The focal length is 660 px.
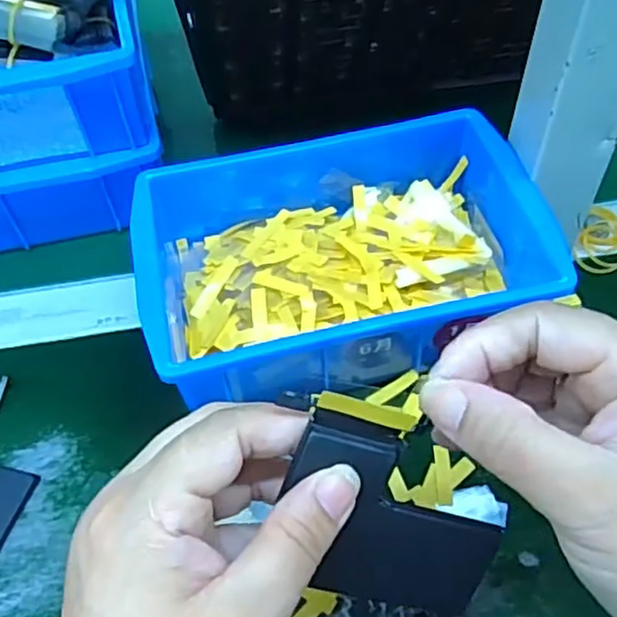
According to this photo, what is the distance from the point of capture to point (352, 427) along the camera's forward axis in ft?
0.655

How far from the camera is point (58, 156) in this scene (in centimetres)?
37.3

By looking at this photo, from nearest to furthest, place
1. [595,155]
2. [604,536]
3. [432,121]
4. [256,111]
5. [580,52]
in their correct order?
[604,536], [580,52], [595,155], [432,121], [256,111]

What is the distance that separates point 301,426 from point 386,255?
181 mm

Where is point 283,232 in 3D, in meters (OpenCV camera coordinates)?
(-0.014, -0.043, 0.376)

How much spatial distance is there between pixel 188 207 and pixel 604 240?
9.84 inches

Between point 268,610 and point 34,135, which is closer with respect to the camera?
point 268,610

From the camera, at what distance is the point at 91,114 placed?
35.5 centimetres

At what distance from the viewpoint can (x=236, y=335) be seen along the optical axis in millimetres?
340

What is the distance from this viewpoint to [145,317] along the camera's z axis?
0.305 m

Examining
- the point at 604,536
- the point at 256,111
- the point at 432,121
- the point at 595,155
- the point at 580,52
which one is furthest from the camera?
the point at 256,111

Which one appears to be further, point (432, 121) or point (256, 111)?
point (256, 111)

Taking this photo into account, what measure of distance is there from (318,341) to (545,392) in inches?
4.21

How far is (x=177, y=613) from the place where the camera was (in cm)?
16.6

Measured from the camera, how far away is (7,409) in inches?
13.75

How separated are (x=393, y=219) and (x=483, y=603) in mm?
205

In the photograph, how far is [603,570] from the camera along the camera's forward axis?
16.8 centimetres

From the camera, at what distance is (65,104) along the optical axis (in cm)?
34.7

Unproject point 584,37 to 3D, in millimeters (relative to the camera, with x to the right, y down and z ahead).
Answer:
(116, -114, 273)

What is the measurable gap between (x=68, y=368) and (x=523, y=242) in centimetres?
25.1

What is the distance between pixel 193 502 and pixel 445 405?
76mm

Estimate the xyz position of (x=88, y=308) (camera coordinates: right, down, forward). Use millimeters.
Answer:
(-128, 0, 391)
